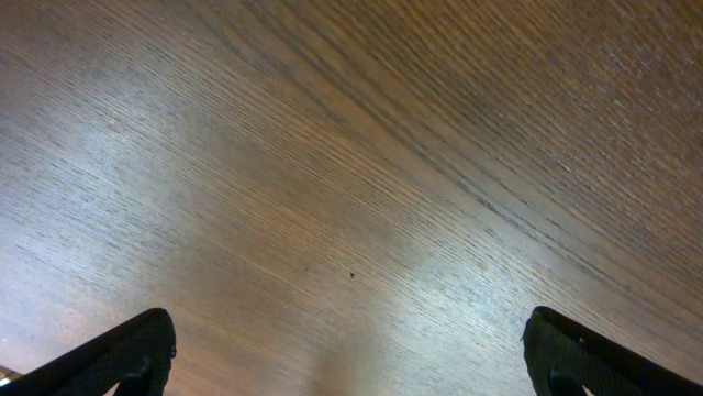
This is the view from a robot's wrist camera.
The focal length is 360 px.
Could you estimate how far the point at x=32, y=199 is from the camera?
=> 0.209 m.
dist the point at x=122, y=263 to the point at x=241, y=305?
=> 0.080 m.
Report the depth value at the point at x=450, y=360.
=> 0.228 m.
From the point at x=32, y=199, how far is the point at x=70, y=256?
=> 0.044 m.
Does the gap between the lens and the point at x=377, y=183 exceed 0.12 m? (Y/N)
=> Y.
